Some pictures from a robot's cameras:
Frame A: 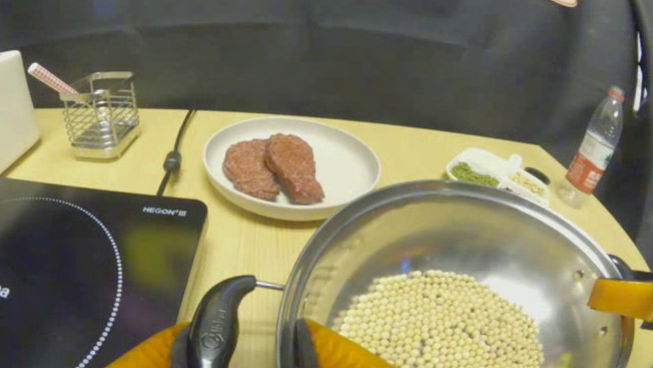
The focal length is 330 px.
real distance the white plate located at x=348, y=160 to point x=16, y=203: 38.3 cm
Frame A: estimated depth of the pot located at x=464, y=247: 25.8 cm
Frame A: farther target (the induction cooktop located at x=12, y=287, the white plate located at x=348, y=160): the white plate
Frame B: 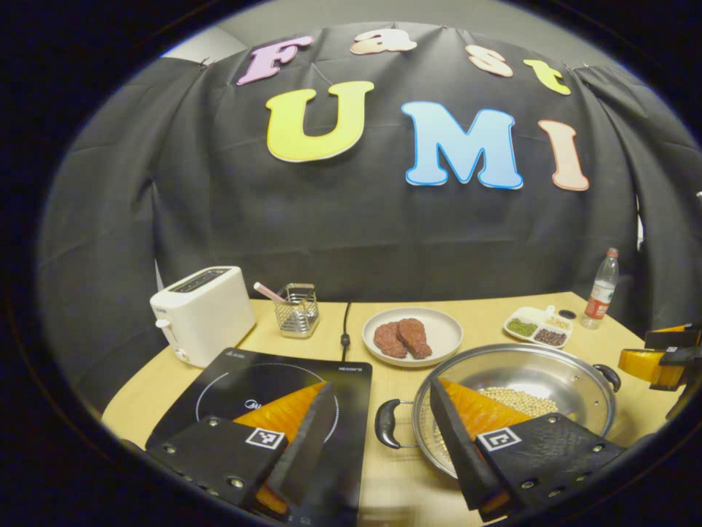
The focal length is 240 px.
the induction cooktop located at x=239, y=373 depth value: 30.1 cm
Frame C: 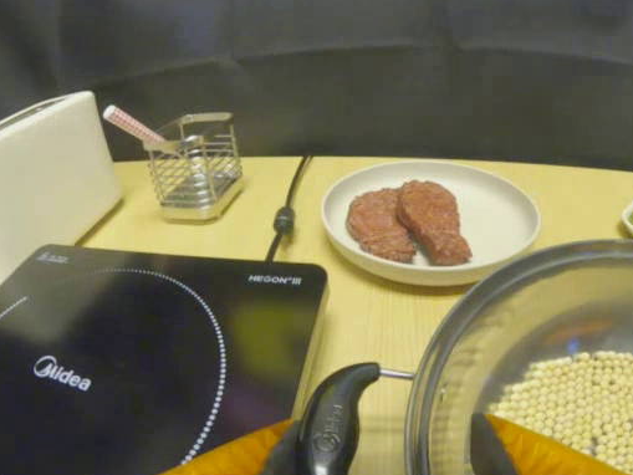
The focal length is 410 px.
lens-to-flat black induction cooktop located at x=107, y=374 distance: 18.4 cm
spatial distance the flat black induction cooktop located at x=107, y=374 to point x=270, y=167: 43.9 cm
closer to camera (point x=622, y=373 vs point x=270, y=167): point x=622, y=373
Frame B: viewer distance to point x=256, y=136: 62.2 cm
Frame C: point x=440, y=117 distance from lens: 52.6 cm
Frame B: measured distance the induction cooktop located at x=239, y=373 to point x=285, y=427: 28.1 cm
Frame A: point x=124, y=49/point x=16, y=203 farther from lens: point x=124, y=49
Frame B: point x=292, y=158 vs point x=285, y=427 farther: point x=292, y=158
